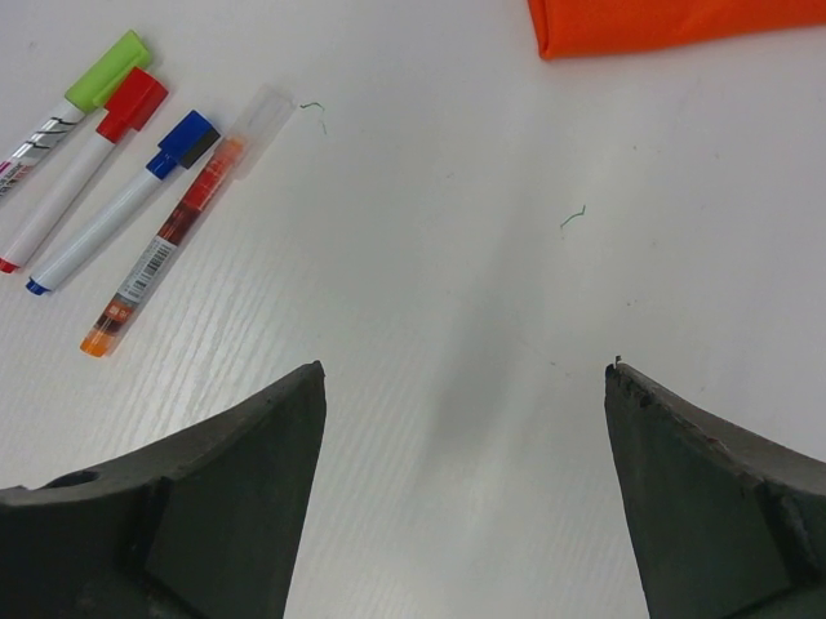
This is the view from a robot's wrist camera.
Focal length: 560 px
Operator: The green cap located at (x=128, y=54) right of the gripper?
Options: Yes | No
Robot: No
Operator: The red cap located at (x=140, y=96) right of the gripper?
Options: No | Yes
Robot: No
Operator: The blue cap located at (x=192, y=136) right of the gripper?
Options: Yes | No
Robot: No
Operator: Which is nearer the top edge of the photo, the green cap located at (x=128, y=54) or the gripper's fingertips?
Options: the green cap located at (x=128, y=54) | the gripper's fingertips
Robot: the green cap located at (x=128, y=54)
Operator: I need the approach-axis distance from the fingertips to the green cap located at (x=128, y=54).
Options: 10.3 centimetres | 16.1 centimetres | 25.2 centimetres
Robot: 16.1 centimetres
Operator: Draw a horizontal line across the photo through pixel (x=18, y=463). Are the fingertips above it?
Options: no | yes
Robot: yes
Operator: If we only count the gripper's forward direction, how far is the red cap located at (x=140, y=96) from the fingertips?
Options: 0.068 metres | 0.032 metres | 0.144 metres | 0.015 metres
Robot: 0.144 metres
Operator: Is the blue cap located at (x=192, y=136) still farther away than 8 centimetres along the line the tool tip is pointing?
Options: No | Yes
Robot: Yes
